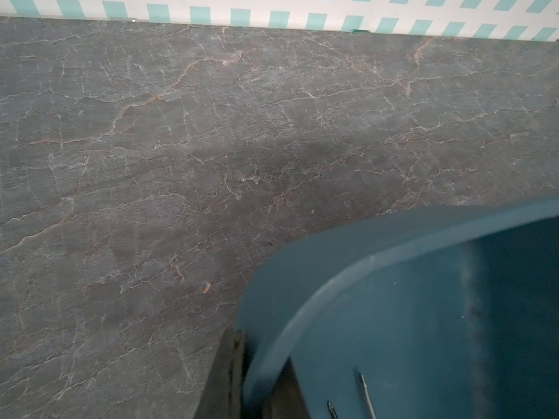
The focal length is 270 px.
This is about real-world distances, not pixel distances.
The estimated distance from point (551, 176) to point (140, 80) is 507 millimeters.
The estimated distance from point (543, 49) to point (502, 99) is 178 millimeters.
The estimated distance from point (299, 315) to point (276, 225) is 197 millimeters.
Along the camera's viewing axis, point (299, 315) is 69 millimeters out.
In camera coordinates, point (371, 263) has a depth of 73 millimeters.
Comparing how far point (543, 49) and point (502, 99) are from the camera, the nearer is point (502, 99).
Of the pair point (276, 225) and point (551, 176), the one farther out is point (551, 176).
